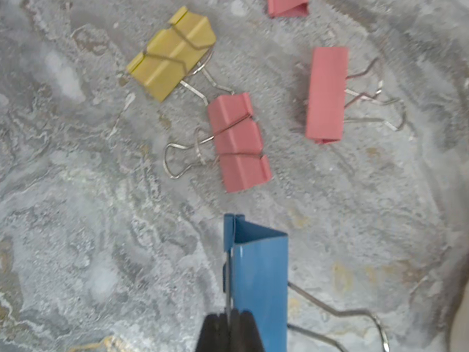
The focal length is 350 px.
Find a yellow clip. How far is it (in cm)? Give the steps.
Position in the image: (180, 45)
Edges: (142, 85), (206, 17)
Size in the image = sqrt((206 - 142)**2 + (85 - 17)**2) = 93 px
Real size ~ 5.0 cm
Depth = focal length * real size / size in the image = 350 * 5.0 / 93 = 18.8 cm
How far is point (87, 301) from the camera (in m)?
0.191
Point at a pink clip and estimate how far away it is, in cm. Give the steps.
Position in the image: (245, 167)
Edges: (228, 95), (249, 187)
Size in the image = sqrt((249 - 228)**2 + (187 - 95)**2) = 94 px
Real size ~ 4.9 cm
Depth = focal length * real size / size in the image = 350 * 4.9 / 94 = 18.2 cm
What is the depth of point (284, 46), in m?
0.219
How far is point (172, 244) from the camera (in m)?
0.199
